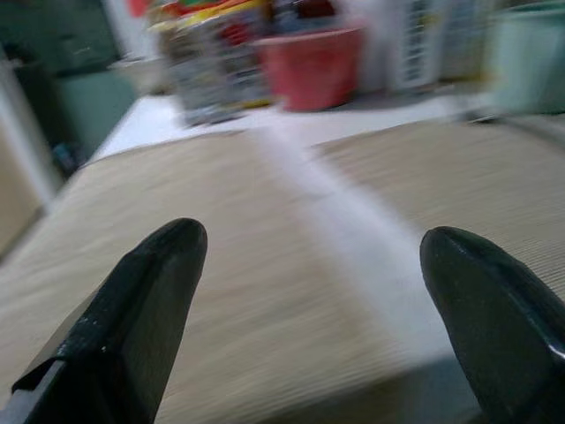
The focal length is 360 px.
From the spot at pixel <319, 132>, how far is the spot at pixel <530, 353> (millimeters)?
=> roughly 313 millimetres
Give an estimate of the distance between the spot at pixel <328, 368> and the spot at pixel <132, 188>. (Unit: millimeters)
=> roughly 226 millimetres
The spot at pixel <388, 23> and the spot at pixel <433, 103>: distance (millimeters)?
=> roughly 101 millimetres
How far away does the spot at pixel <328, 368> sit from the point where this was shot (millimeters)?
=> roughly 122 millimetres
